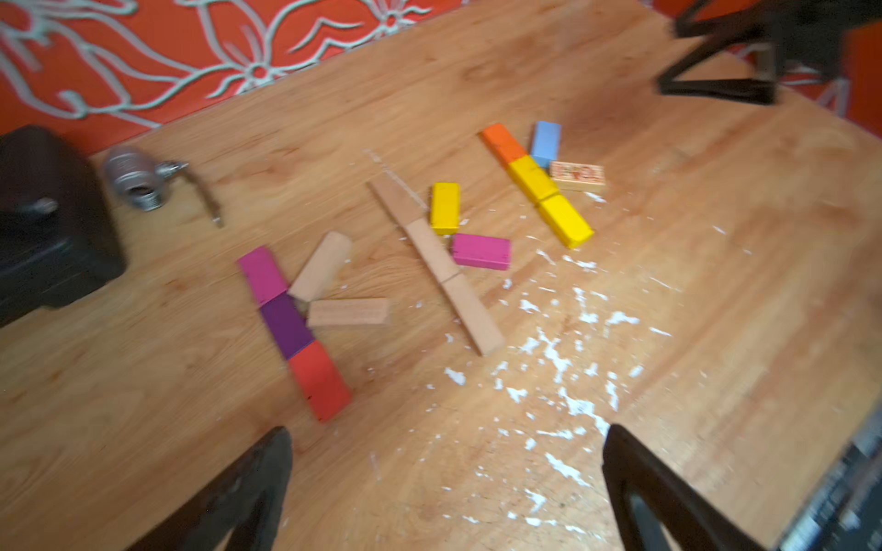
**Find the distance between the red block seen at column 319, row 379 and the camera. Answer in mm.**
267mm, roughly.

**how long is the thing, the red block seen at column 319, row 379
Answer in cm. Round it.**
I make the red block seen at column 319, row 379 about 6cm.

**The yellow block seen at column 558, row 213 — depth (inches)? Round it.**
I'd say 14in.

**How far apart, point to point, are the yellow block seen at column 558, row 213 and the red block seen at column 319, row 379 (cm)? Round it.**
It's about 29cm.

